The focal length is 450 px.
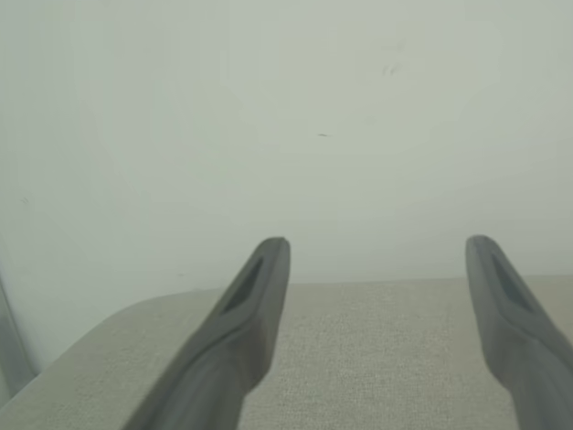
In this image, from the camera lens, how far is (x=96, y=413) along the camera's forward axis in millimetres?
407

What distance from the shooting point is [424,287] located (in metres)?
0.51

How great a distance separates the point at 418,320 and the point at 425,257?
0.31 meters

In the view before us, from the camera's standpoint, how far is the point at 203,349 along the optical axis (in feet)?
0.26

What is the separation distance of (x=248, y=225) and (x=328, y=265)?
151 mm

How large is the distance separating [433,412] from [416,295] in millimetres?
190

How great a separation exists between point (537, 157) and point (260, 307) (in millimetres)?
682

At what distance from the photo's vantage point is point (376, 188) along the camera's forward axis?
71.2 centimetres

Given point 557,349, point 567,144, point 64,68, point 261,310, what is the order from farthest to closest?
1. point 64,68
2. point 567,144
3. point 261,310
4. point 557,349

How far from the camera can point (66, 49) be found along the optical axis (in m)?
0.76

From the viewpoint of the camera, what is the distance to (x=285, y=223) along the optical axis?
0.77 meters

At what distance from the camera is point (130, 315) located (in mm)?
599

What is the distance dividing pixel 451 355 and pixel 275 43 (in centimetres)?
51.0

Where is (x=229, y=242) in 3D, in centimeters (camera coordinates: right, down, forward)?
(-9.2, 4.7, 80.6)

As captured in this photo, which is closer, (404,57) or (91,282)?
(404,57)

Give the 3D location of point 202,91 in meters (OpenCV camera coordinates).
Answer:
(-0.123, -0.189, 0.729)

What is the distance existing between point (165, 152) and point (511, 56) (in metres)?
0.56

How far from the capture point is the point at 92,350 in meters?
0.52

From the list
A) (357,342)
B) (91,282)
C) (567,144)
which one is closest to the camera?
(357,342)

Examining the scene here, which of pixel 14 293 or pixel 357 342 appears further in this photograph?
pixel 14 293

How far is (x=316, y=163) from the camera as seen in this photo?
2.370 feet

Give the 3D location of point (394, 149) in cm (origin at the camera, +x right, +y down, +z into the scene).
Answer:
(16.7, -10.3, 68.5)

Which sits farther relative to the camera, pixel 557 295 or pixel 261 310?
pixel 557 295
